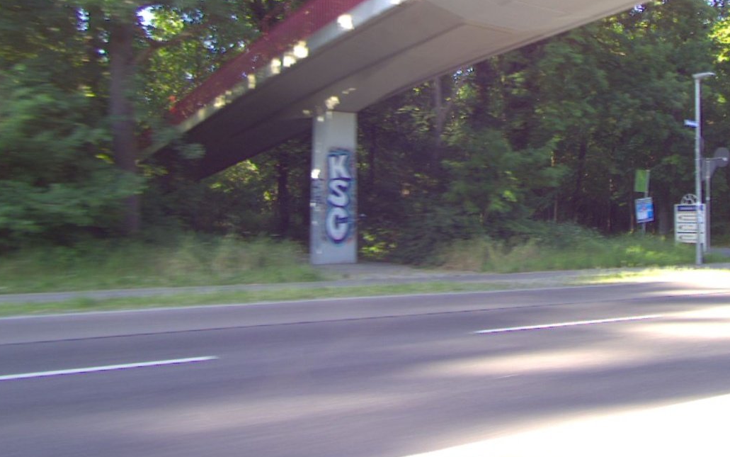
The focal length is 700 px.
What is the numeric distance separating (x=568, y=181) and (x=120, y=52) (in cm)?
3004

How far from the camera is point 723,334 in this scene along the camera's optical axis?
7564 millimetres

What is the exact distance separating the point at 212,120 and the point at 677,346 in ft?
64.7

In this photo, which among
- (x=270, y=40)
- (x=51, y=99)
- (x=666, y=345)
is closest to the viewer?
(x=666, y=345)

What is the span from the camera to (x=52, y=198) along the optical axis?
557 inches

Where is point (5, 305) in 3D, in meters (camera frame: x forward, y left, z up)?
(9.13, 4.51, -0.91)

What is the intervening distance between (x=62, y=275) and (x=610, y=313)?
9.81 m

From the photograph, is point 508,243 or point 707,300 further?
point 508,243

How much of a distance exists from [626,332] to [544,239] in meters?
11.7

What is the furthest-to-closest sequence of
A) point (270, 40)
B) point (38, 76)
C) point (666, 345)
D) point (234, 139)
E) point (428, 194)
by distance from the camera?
point (234, 139) > point (428, 194) > point (270, 40) > point (38, 76) > point (666, 345)

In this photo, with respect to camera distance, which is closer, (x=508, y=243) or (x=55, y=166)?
(x=55, y=166)

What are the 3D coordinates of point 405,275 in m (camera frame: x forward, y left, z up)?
(14.03, -0.83, -0.89)

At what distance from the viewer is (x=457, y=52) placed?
16632mm

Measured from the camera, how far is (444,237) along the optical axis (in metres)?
19.6

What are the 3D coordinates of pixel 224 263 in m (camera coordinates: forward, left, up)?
(14.98, 2.94, -0.71)

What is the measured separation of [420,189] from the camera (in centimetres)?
2010

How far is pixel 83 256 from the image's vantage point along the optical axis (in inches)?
569

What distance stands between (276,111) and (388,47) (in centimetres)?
671

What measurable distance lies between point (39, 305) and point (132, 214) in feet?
26.2

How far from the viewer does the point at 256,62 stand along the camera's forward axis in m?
19.0

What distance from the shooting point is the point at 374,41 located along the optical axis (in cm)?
1563

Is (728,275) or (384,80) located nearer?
(728,275)

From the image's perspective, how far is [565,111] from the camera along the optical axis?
73.2 feet
